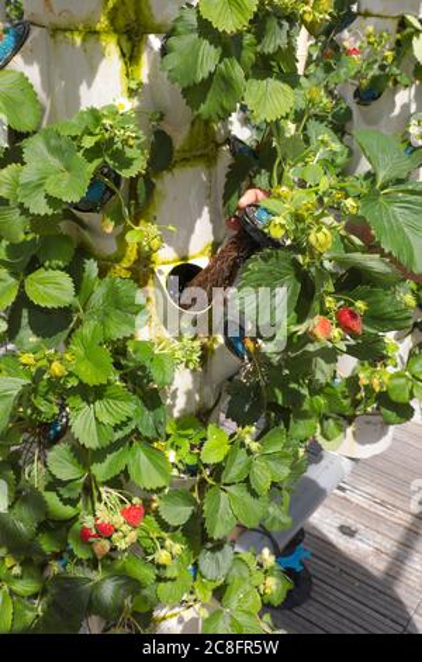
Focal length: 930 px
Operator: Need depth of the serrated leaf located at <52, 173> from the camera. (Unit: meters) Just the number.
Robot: 1.130
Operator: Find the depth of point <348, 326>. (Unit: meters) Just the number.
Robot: 1.204
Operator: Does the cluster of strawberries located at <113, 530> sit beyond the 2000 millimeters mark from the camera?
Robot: no
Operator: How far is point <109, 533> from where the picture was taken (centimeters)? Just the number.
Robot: 124.0
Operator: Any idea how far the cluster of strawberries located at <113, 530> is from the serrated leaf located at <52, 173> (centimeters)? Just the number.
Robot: 47.5
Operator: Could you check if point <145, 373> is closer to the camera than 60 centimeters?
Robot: no
